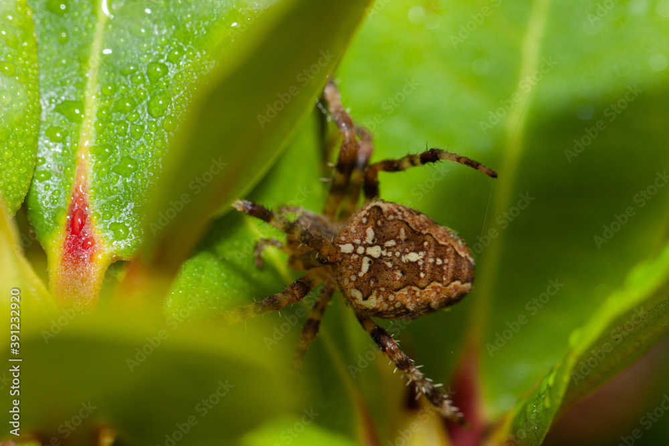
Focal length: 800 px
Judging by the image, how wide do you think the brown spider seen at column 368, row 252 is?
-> 1.7 centimetres
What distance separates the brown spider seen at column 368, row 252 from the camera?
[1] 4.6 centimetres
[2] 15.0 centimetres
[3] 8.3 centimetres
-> 1
